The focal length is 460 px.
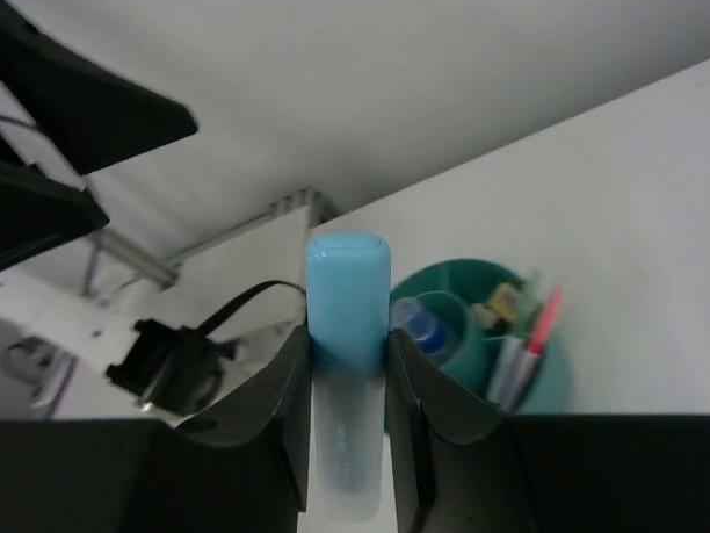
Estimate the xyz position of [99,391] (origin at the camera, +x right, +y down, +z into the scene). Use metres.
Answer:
(-0.406, 0.199, 0.720)

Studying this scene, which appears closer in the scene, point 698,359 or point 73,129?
point 73,129

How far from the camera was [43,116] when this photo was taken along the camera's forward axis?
21.5 cm

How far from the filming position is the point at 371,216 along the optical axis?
606mm

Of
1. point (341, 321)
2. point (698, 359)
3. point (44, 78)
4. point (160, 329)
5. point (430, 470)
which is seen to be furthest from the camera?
point (160, 329)

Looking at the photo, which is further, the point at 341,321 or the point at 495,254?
the point at 495,254

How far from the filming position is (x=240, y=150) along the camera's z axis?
693 millimetres

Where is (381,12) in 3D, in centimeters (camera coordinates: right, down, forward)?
(3.0, -29.3, 52.5)

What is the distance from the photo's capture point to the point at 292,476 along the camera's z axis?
0.273 ft

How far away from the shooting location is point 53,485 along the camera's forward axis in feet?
0.101

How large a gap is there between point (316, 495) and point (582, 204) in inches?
14.85

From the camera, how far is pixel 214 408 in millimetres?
83

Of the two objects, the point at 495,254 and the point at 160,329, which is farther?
the point at 495,254

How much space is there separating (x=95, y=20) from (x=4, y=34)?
0.448 meters

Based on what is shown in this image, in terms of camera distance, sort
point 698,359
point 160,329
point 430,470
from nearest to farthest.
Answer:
point 430,470 → point 698,359 → point 160,329

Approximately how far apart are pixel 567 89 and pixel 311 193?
1.254 feet

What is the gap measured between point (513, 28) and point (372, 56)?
0.167 metres

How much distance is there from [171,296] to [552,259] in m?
0.601

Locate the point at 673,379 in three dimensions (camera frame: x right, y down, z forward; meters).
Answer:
(0.230, 0.081, 0.323)

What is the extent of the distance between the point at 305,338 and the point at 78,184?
30.45 inches

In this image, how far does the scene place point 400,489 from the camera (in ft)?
0.334

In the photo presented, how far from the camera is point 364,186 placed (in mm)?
729

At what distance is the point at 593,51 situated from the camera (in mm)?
535
